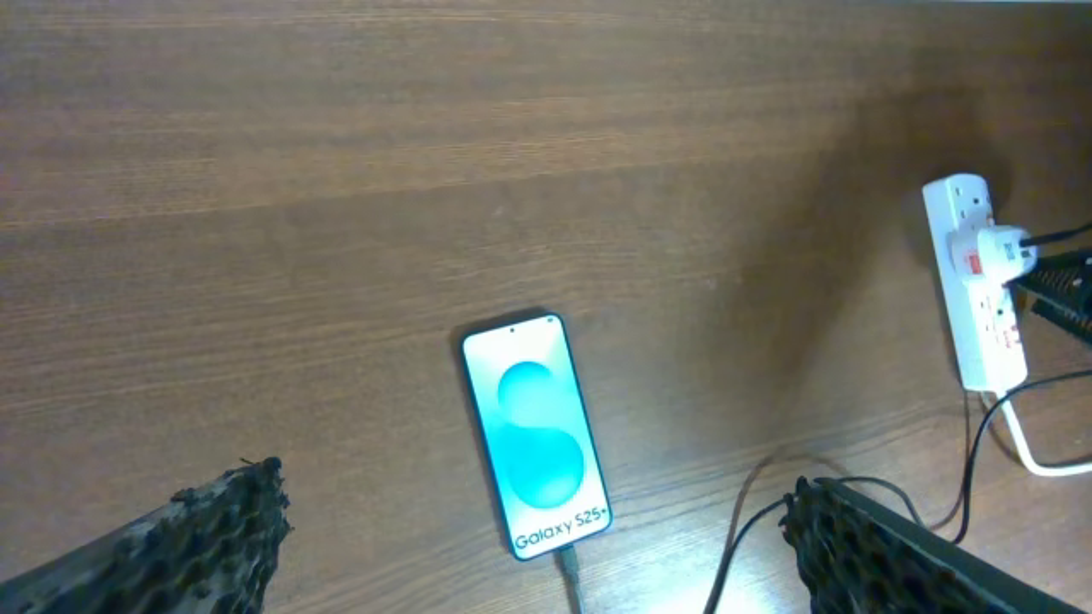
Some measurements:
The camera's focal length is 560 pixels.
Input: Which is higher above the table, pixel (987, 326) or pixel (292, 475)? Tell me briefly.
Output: Of pixel (987, 326) and pixel (292, 475), pixel (987, 326) is higher.
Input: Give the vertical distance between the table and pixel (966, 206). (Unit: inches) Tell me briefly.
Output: Pixel (966, 206) is 1.0 in above the table.
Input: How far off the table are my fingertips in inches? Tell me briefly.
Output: To bring its tips level with the table, the hand must descend 11.3 in.
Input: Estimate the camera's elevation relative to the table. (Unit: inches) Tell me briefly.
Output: The camera is 15.0 in above the table.
